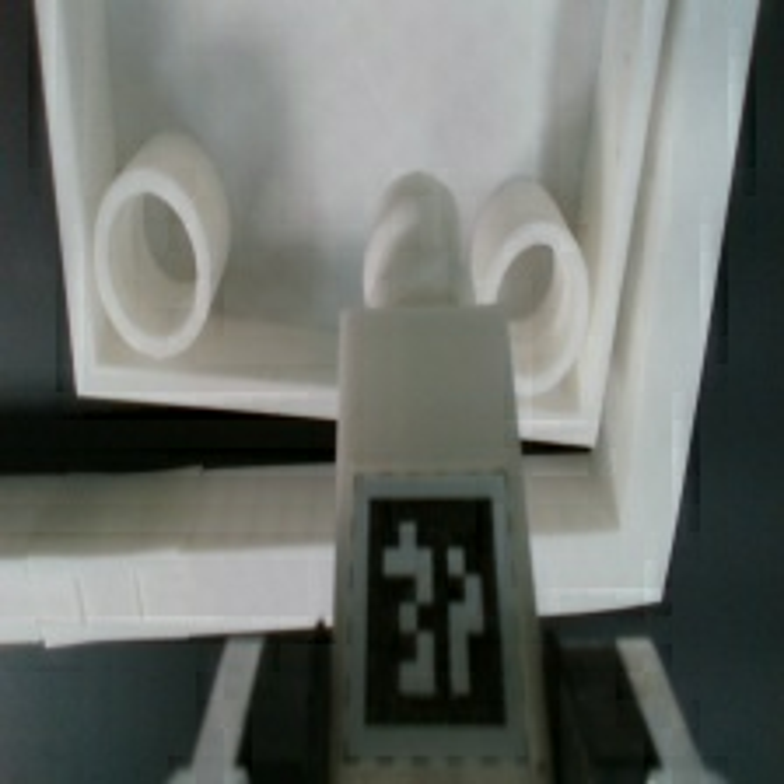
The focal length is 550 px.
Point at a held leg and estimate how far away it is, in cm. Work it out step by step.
Pixel: (428, 491)
Endpoints: (337, 544), (526, 544)
Apparent size = 526 - 337 = 189 px
Real size: about 2.9 cm
Distance from the camera = focal length * real size / apparent size = 550 * 2.9 / 189 = 8.4 cm
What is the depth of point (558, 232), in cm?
16.6
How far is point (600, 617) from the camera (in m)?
0.232
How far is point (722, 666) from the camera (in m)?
0.252
